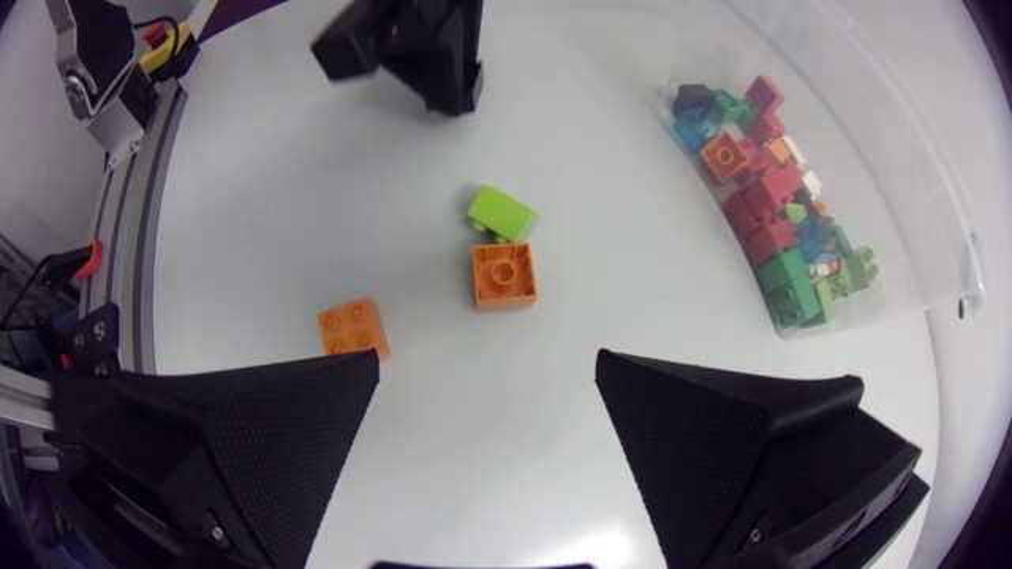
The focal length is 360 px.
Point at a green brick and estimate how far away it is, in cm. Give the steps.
Location: (500, 215)
Opposite edges: (474, 201), (528, 233)
Size in the image = √((528 - 474)² + (233 - 201)²) = 63 px
True size ≈ 3.4 cm
Distance = focal length × true size / size in the image = 360 × 3.4 / 63 = 19.4 cm
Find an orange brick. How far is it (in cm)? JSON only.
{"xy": [350, 323], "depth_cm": 17.8}
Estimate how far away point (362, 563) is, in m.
0.143
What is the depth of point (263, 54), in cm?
29.7
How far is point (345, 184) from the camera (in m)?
0.231
